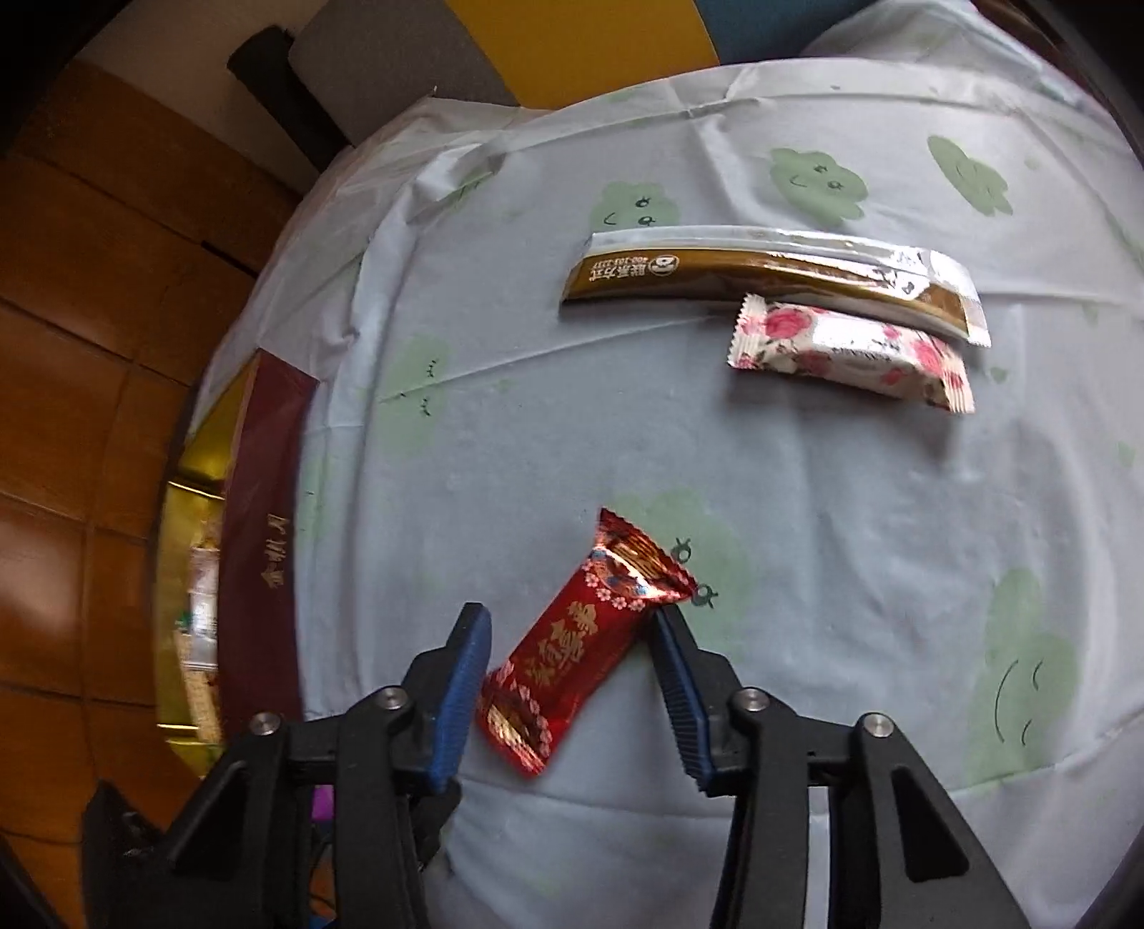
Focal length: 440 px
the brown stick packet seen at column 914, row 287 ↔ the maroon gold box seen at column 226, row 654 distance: 32.9 centimeters.
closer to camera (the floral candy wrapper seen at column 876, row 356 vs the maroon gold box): The floral candy wrapper.
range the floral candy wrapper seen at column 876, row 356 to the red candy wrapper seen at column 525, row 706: 15.0 centimeters.
